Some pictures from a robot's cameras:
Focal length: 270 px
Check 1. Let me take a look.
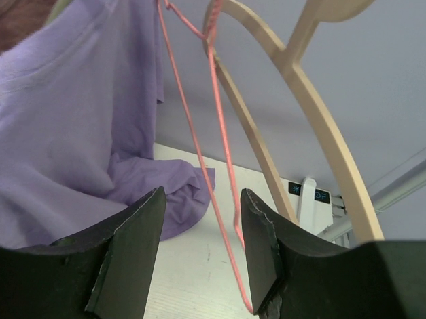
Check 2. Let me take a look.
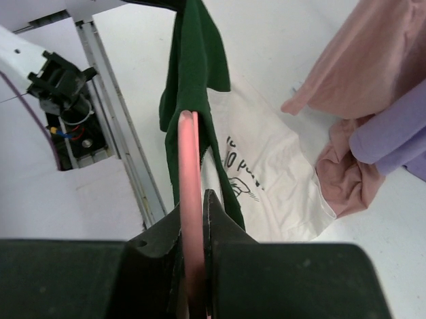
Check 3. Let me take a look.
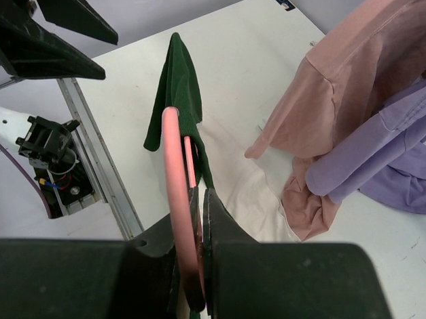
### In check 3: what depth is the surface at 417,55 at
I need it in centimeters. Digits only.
43.7

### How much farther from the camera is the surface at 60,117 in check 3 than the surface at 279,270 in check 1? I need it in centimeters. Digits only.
60.1

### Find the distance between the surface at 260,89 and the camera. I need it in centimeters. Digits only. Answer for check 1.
48.2

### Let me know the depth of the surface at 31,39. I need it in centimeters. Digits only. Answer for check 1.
16.0

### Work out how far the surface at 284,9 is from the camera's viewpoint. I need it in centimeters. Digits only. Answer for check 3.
84.0

